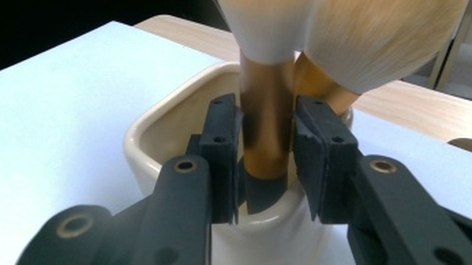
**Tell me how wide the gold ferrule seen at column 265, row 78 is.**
0.015 m

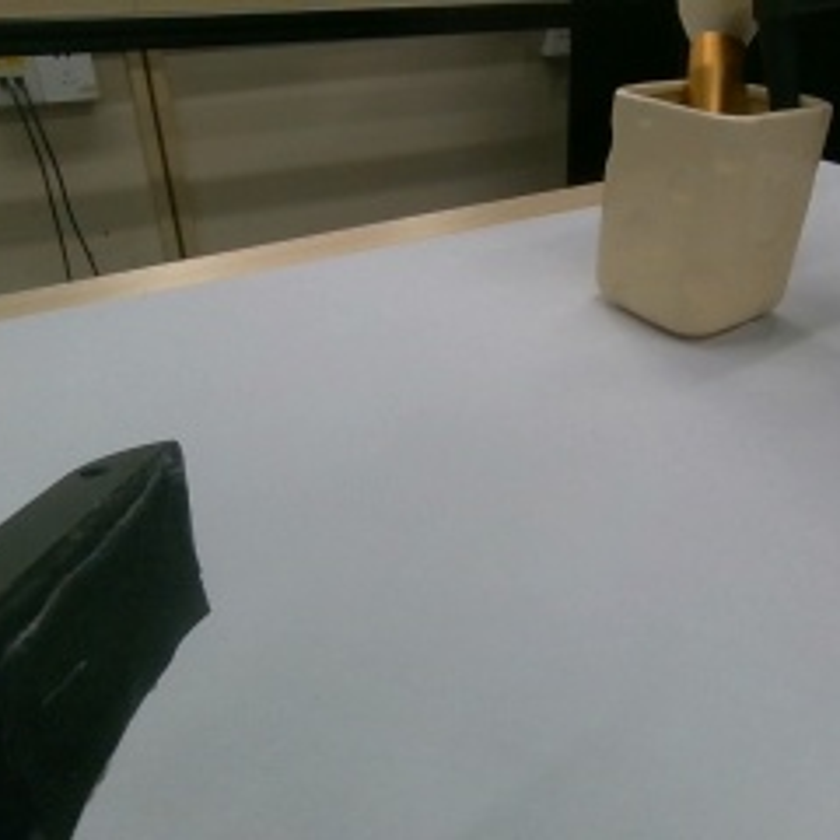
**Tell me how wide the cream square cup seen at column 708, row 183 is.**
0.098 m

